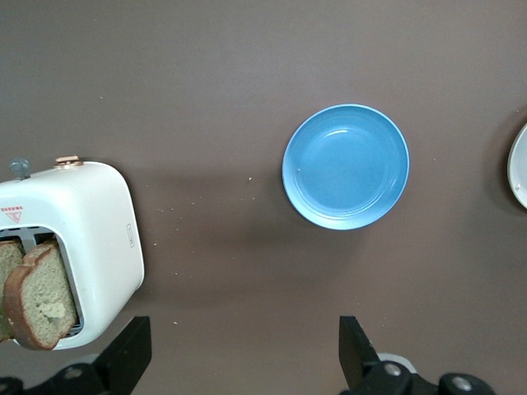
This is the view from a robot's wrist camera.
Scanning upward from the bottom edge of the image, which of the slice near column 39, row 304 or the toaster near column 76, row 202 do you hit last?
the toaster

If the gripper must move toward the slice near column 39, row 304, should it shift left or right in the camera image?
left

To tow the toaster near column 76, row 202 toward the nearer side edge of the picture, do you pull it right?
no

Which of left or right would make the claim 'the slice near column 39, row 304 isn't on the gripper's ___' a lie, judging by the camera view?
left

